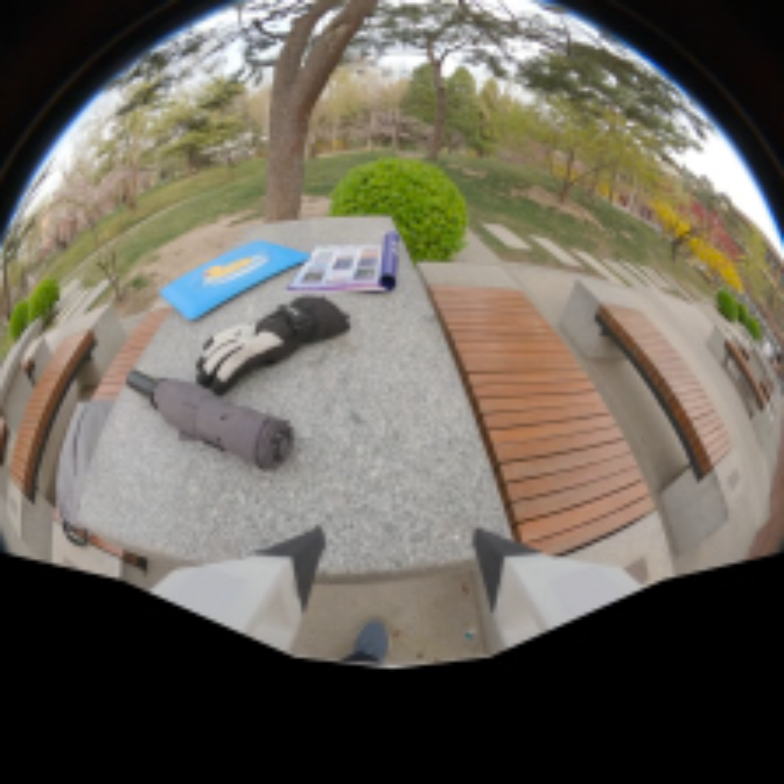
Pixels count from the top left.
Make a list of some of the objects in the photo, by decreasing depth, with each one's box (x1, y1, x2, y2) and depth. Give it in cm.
1. round green bush: [332, 158, 469, 262], 169.0 cm
2. wooden slat bench: [430, 287, 654, 553], 69.5 cm
3. purple open magazine: [287, 231, 399, 290], 64.8 cm
4. blue folder: [161, 242, 308, 318], 55.4 cm
5. black and white glove: [196, 298, 350, 396], 37.5 cm
6. gray folded umbrella: [126, 371, 294, 469], 27.6 cm

